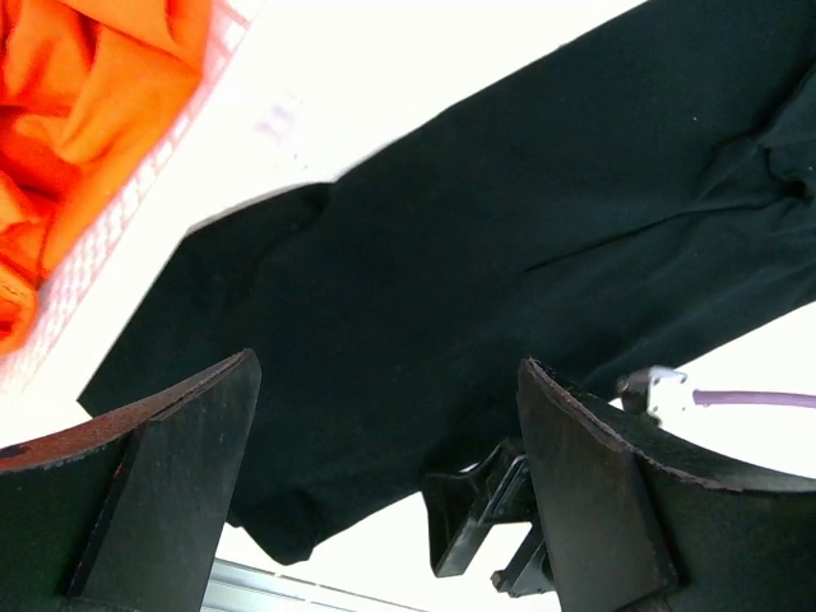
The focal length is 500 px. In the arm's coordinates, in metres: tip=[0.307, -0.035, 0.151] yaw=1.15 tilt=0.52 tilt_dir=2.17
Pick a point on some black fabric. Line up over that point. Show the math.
Black fabric: at (602, 217)
Spot straight below the gripper: (322, 235)
Error right in the picture ~ 0.173 m
Error up in the picture ~ 0.001 m
Picture right, in the arm's axes = (cos(yaw), sin(yaw)) = (cos(1.15), sin(1.15)) = (0.408, 0.913)
Picture up, in the arm's axes = (-sin(yaw), cos(yaw)) = (-0.913, 0.408)
Move = error right * picture right + error up * picture up = 0.173 * (0.408, 0.913) + 0.001 * (-0.913, 0.408) = (0.070, 0.158) m
Goal = tip + move = (0.307, -0.035) + (0.070, 0.158) = (0.377, 0.123) m
Distance to move = sqrt(0.070**2 + 0.158**2) = 0.173 m
Lined up before the move (within 0.02 m)? 0.173 >= 0.02, so no
